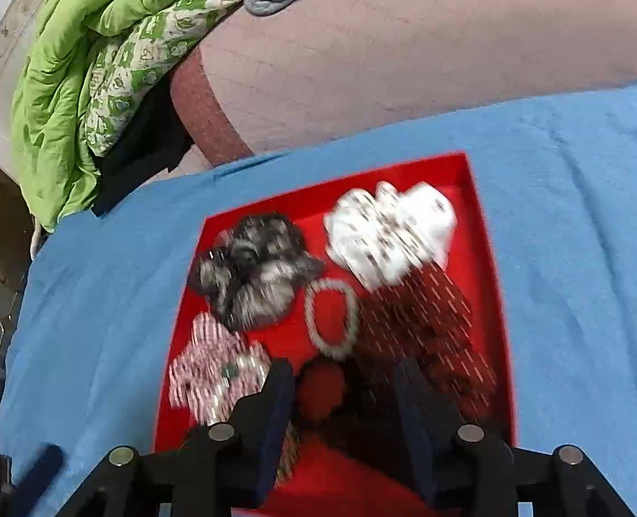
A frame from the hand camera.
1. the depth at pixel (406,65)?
30.3 centimetres
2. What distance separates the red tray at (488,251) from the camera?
17.4 centimetres
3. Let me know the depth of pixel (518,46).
25.4 centimetres
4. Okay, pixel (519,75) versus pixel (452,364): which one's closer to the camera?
pixel (452,364)
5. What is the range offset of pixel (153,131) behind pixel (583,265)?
29.5 centimetres
